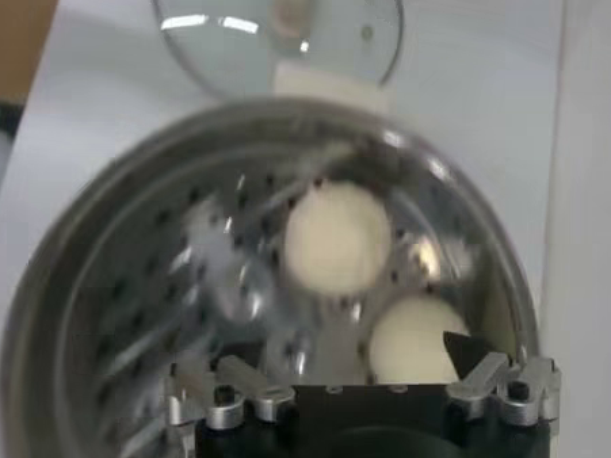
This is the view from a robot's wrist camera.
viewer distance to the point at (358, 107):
28.3 cm.
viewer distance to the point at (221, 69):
48.6 cm.
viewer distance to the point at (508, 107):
55.9 cm.
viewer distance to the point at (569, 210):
54.6 cm.
